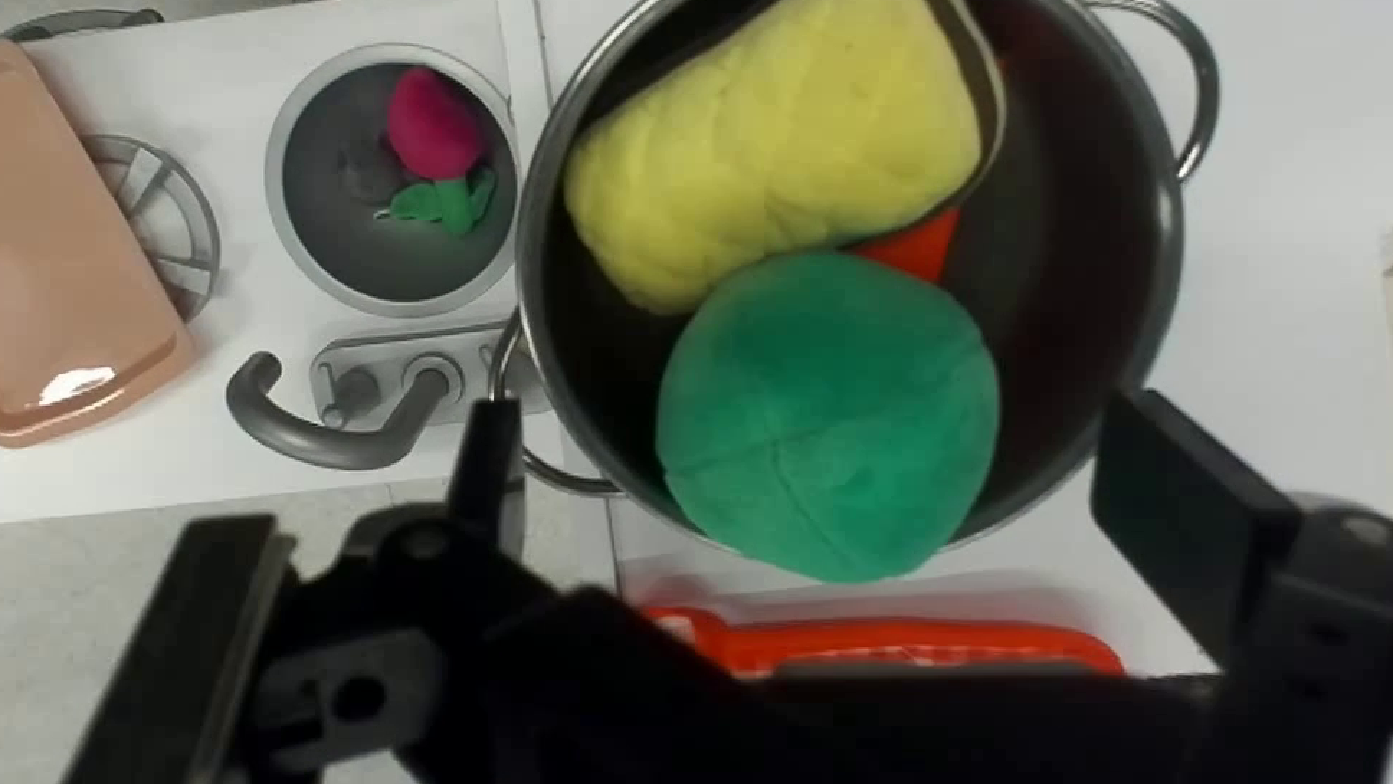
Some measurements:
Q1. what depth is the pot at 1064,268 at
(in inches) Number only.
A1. 8.7

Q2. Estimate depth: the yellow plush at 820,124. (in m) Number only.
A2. 0.185

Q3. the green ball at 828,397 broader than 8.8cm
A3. no

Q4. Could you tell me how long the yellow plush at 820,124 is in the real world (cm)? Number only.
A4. 8.3

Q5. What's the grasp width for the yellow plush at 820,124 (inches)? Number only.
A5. 1.7

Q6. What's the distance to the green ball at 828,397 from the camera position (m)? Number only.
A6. 0.168

